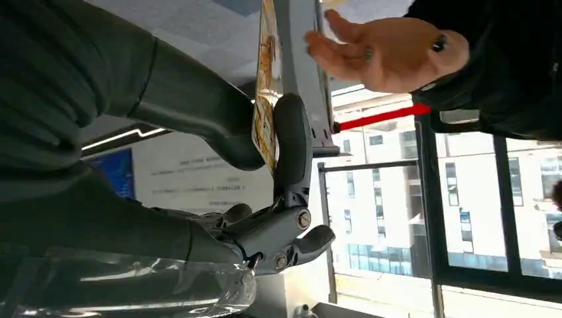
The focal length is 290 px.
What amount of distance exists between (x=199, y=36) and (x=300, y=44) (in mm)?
1206

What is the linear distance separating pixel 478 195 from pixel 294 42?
281.3 cm

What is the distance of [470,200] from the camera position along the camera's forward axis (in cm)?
304.7

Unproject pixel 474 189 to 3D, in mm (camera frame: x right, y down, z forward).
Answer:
(2052, 306, 3028)

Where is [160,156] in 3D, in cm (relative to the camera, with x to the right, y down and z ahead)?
(-200.2, -7.4, 471.3)

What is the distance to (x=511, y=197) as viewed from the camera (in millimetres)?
2835

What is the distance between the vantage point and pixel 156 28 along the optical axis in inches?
79.25

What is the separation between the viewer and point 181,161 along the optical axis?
4.362 meters

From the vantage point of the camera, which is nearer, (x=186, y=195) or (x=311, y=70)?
(x=311, y=70)

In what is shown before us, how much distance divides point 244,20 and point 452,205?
9.326 ft

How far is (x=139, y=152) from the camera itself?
510.5 centimetres

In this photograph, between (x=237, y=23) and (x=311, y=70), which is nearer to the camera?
(x=311, y=70)

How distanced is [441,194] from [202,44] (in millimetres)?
2915

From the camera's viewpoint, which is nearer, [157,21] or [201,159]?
[157,21]

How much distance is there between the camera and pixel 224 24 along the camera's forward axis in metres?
2.046

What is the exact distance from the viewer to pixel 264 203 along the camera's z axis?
3409 mm

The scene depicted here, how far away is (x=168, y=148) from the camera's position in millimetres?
4560

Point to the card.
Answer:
(265,99)
